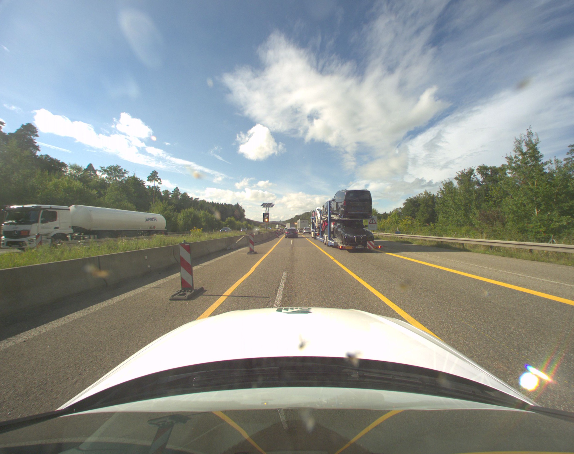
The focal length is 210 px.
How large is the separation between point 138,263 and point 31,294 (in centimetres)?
293

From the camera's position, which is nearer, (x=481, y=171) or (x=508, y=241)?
(x=508, y=241)

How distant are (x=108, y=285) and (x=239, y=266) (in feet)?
13.0

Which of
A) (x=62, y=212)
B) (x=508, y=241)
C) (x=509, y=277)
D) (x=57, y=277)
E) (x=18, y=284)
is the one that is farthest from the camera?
(x=62, y=212)

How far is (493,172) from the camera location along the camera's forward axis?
71155 mm

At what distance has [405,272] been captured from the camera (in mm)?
7036

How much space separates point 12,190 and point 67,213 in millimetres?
31673

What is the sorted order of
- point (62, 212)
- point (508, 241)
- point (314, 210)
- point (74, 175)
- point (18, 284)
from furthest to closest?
1. point (74, 175)
2. point (314, 210)
3. point (62, 212)
4. point (508, 241)
5. point (18, 284)

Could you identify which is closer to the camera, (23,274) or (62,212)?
(23,274)

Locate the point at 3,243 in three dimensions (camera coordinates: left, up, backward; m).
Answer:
(23.18, -1.39, -17.29)

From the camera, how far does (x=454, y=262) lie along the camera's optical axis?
8815 millimetres

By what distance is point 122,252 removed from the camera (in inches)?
271

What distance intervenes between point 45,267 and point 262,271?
5163mm

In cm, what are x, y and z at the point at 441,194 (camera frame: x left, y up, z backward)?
(-2283, 469, -3252)

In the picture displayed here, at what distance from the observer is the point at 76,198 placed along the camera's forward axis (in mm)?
24901

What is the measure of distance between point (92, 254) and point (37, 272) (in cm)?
149

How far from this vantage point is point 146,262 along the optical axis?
7.61m

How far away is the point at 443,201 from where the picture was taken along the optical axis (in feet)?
108

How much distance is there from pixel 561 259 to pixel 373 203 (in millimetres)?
7878

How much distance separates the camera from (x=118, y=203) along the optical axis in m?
32.3

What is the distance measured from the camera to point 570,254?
8356 mm

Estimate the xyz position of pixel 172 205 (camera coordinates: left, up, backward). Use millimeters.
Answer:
(25431, 4372, -46160)
